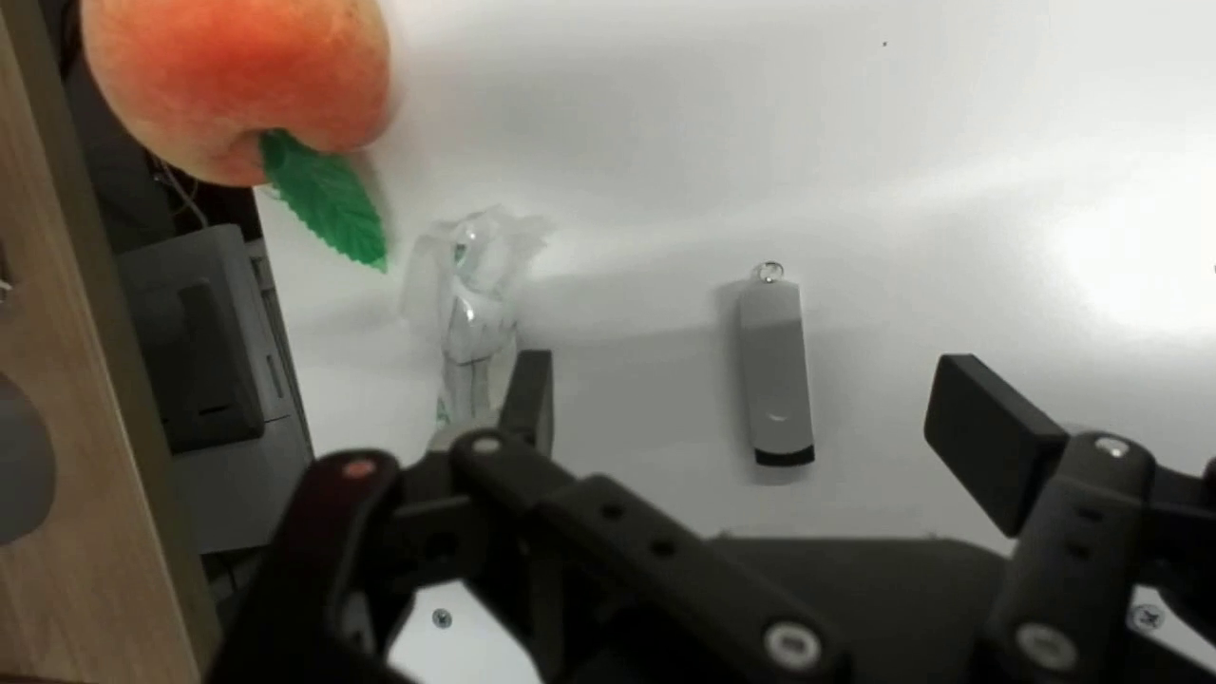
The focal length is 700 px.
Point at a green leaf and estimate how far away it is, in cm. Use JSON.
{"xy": [314, 179], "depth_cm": 20.2}
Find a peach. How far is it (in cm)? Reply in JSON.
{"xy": [217, 69], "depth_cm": 16.2}
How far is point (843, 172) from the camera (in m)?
0.193
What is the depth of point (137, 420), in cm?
39.0
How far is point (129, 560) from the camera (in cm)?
39.8
